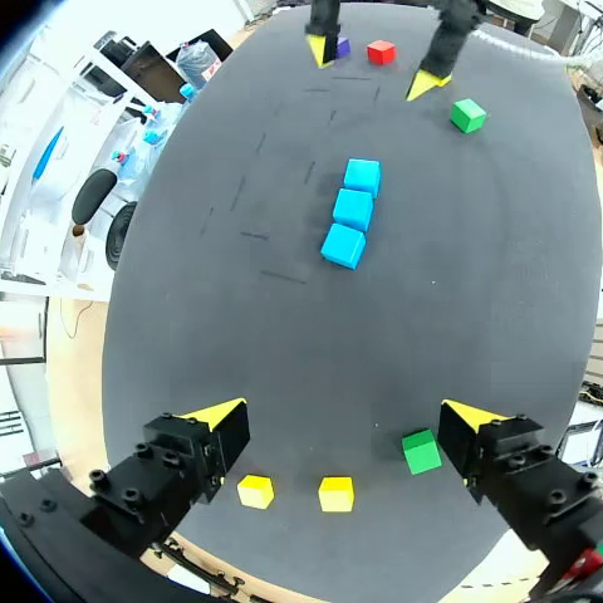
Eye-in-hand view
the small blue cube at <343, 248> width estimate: 35 millimetres
